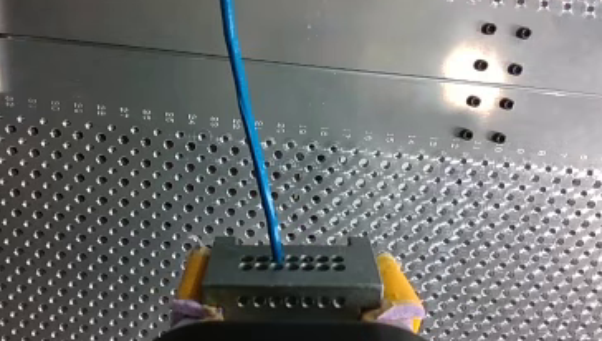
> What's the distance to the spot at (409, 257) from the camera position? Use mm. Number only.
489
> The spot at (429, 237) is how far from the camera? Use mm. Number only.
484
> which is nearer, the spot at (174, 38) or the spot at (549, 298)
spot at (174, 38)
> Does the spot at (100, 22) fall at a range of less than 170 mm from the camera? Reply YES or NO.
NO.
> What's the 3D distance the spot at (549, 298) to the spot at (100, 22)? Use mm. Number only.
497
